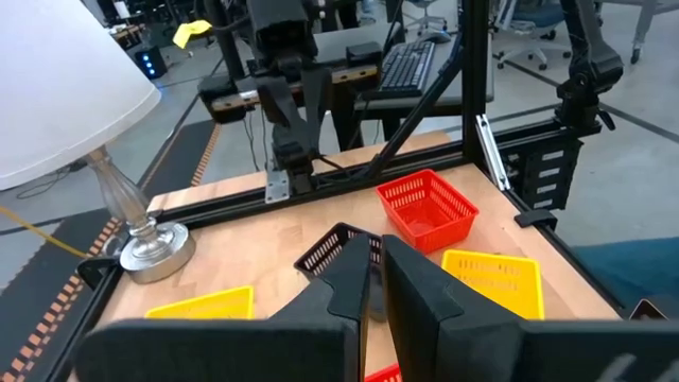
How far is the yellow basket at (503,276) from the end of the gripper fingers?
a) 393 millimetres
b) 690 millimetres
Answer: a
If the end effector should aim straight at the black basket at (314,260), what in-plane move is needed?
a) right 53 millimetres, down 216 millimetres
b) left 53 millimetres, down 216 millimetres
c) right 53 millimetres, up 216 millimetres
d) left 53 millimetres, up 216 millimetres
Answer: b
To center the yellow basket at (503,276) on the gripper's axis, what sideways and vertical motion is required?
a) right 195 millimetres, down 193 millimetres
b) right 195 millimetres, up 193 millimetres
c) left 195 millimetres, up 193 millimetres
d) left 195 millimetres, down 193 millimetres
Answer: a
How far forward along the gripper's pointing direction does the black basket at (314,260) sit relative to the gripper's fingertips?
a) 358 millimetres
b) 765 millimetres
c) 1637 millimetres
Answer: a
